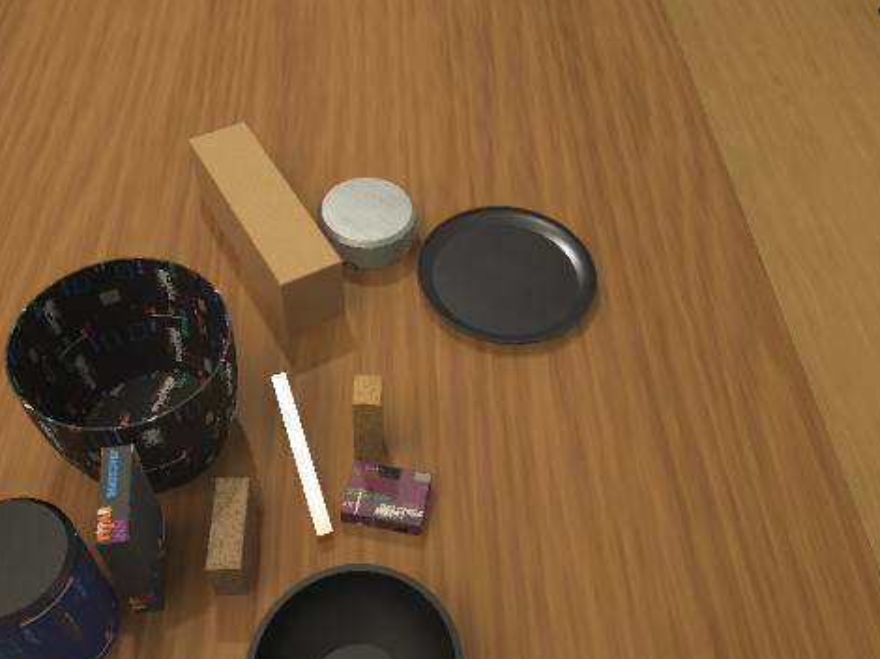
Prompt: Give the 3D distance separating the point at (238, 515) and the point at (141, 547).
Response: 66 millimetres

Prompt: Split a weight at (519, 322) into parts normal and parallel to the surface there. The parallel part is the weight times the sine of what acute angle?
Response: 0°

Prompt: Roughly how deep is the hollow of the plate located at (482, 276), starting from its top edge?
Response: 9 millimetres

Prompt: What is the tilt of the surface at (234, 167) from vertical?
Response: 90°

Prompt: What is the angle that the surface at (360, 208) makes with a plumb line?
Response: 90°

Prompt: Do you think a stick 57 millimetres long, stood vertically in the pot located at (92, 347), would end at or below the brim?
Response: yes

